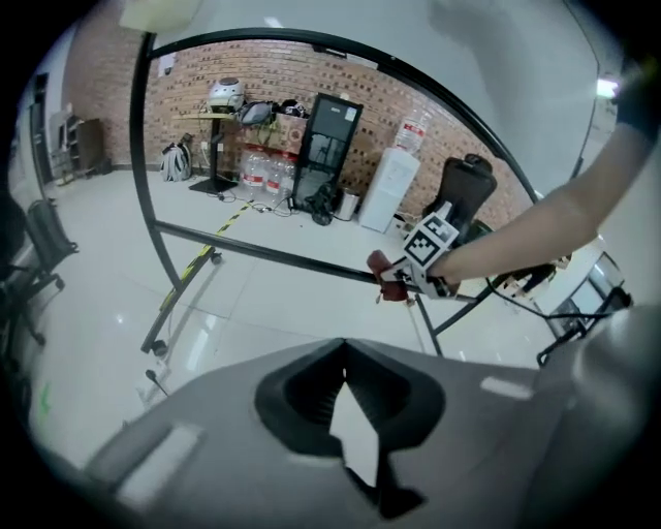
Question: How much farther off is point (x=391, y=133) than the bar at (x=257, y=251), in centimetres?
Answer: Roughly 94.1 centimeters.

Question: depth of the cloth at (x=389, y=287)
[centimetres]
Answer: Roughly 38.4 centimeters.

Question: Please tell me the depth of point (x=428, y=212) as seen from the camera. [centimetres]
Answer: Roughly 127.4 centimeters.

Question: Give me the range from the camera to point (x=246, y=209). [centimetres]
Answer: Roughly 114.6 centimeters.

